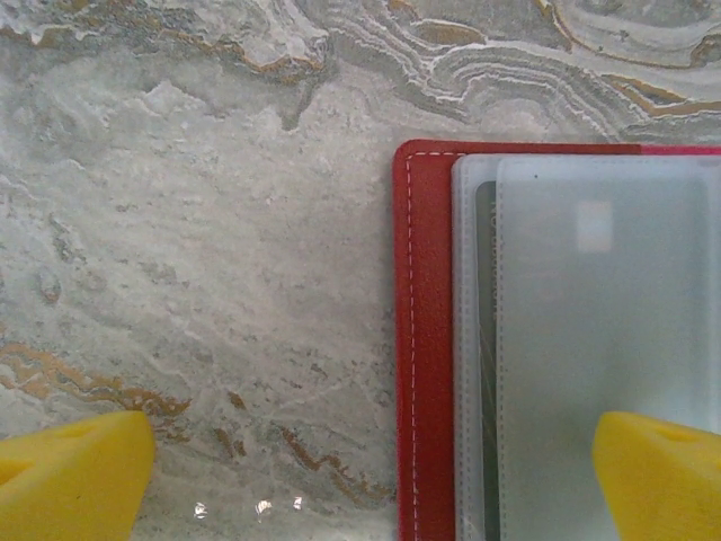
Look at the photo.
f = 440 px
### What's the depth of the spot at pixel (557, 118) in this frame?
A: 428 millimeters
B: 211 millimeters
C: 104 millimeters
D: 52 millimeters
C

### Length of the straight line joining the spot at pixel (506, 276) and the spot at pixel (149, 313)?
A: 146 millimeters
B: 80 millimeters
C: 268 millimeters
D: 43 millimeters
B

### Work out how far the spot at pixel (53, 310) is from the spot at pixel (74, 371).
14 millimeters

### Estimate the distance from the camera to the spot at pixel (149, 313).
A: 97 millimeters
B: 199 millimeters
A

### I want to know how far the spot at pixel (252, 419) is from the spot at pixel (361, 175).
A: 61 millimeters
B: 15 millimeters
C: 123 millimeters
D: 30 millimeters
A

### How far away from the viewer does the spot at pixel (74, 371) sit?
A: 68 millimeters
B: 96 millimeters
B

